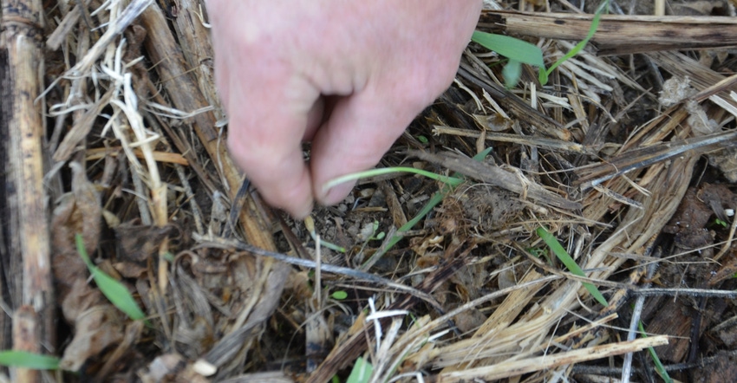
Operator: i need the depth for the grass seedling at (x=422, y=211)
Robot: 9.5 inches.
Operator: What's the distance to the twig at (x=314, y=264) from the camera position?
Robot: 8.6 inches.
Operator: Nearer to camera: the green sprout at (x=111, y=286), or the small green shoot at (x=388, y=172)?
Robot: The green sprout.
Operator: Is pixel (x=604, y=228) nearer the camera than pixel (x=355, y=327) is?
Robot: Nope.
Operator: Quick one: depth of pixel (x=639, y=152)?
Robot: 10.4 inches.
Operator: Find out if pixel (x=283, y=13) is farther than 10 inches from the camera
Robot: Nope.
